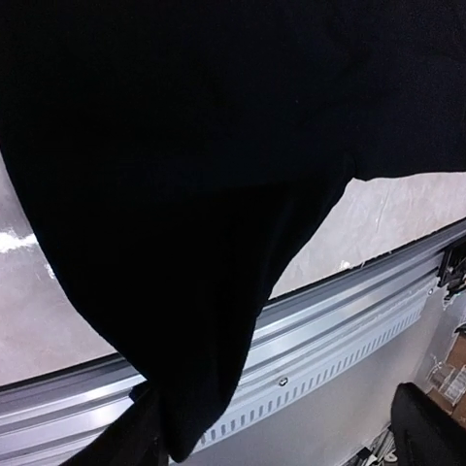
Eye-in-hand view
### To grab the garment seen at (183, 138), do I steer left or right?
Hmm, left.

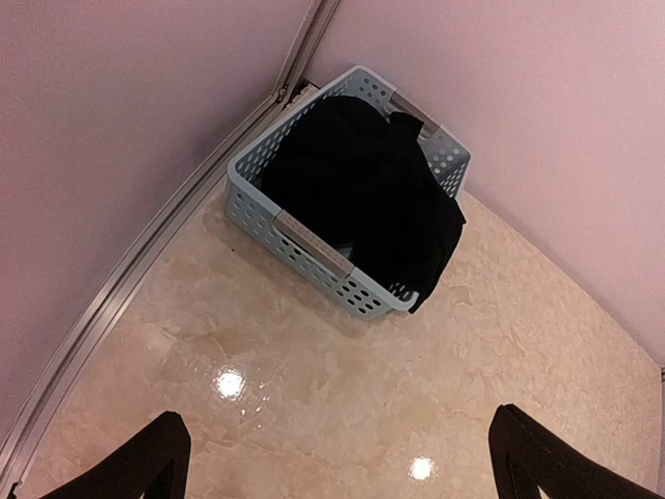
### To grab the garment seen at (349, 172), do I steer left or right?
Hmm, right.

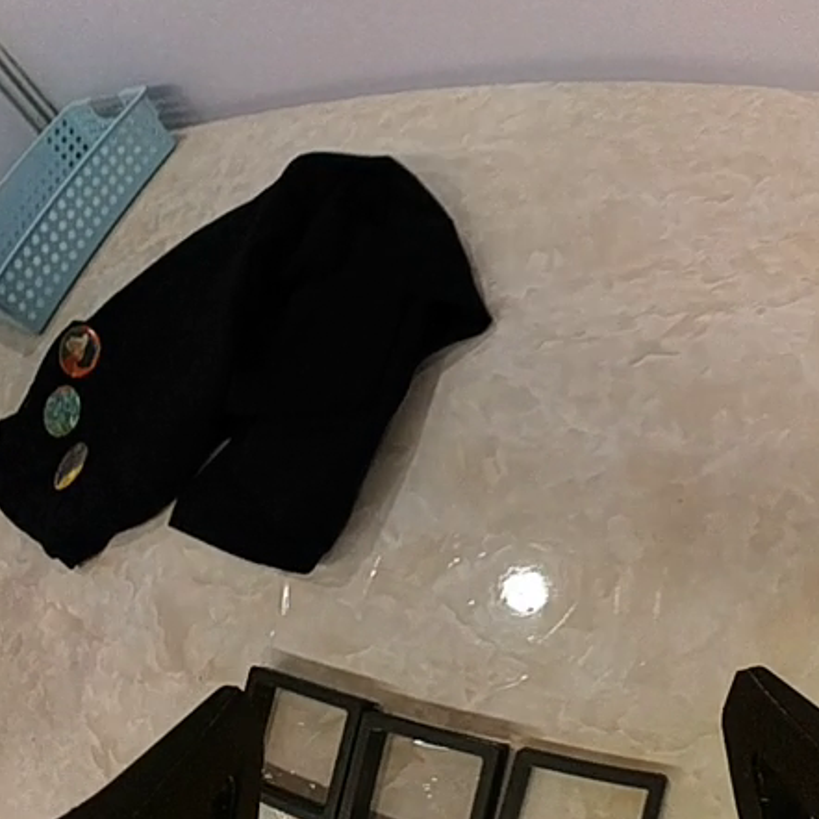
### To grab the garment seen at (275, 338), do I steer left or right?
Hmm, left.

